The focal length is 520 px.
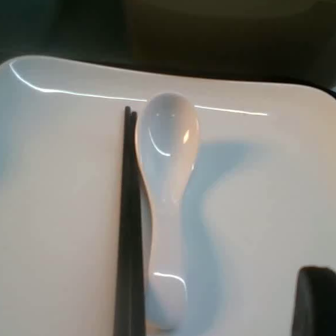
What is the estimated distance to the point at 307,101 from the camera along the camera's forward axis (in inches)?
13.90

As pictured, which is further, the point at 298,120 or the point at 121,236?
the point at 298,120

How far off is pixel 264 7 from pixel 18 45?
0.592 feet

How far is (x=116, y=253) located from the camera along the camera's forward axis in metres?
0.265

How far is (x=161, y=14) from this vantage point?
1.162 ft

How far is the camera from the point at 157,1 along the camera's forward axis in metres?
0.344

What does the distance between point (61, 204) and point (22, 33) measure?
158 mm

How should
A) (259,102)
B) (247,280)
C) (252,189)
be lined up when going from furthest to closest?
(259,102)
(252,189)
(247,280)

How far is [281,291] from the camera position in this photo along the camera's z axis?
25.5 centimetres

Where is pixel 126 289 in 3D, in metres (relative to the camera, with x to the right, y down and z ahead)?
(-0.019, 0.057, 0.247)

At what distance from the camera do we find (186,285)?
0.835ft

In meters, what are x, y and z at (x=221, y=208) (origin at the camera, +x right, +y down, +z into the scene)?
(0.030, 0.023, 0.294)

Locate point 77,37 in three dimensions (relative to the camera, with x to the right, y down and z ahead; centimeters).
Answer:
(-6.8, -9.8, 39.5)

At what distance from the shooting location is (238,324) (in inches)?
9.44

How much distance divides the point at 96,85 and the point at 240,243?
155mm

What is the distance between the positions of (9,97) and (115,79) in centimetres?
7.1

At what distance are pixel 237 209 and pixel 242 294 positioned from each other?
5.7 cm

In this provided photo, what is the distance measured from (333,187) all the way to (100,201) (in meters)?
0.137

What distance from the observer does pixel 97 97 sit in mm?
360

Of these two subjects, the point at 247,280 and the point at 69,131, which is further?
the point at 69,131

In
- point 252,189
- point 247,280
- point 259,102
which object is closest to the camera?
point 247,280

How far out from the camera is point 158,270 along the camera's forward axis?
25.8 cm

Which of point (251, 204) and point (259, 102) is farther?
point (259, 102)
